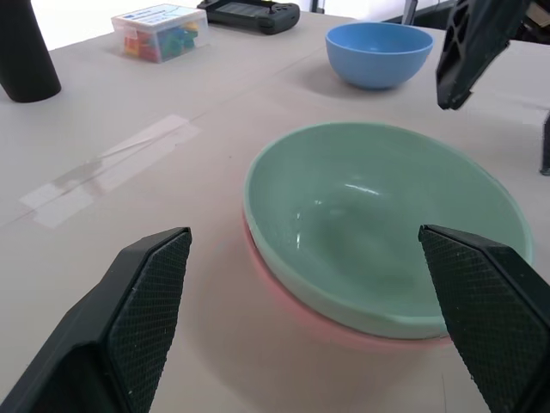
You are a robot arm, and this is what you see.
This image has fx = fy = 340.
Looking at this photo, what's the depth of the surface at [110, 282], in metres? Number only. 0.067
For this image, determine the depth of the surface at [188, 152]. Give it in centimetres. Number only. 35.0
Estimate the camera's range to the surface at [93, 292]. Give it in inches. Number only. 2.5
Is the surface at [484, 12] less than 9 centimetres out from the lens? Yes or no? no
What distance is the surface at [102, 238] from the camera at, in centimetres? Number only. 26.2
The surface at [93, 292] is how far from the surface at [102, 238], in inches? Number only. 8.7
